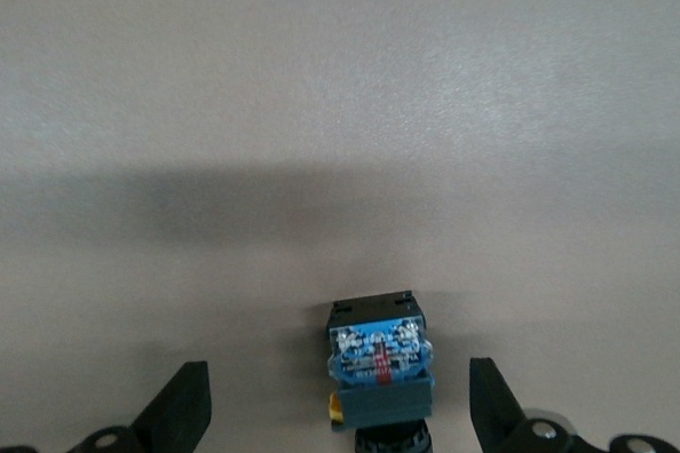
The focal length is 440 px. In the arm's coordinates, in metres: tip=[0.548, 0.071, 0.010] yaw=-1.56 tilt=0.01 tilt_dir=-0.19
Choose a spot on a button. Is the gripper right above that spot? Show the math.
Button: at (379, 372)
Where the gripper would land: (339, 367)
Offset right in the image ≈ 0.014 m
Offset up in the image ≈ 0.008 m
Image right, in the arm's axes = (cos(yaw), sin(yaw)) = (cos(-1.56), sin(-1.56)) = (0.011, -1.000)
Image up, in the arm's axes = (-sin(yaw), cos(yaw)) = (1.000, 0.011)
Move = offset right × image right + offset up × image up = 0.014 × (0.011, -1.000) + 0.008 × (1.000, 0.011) = (0.008, -0.014) m
New position = tip + move = (0.548, 0.071) + (0.008, -0.014) = (0.556, 0.057) m
Length of the move = √(0.008² + (-0.014)²) = 0.016 m
Lined up (within 0.02 m)? 0.016 < 0.02, so yes
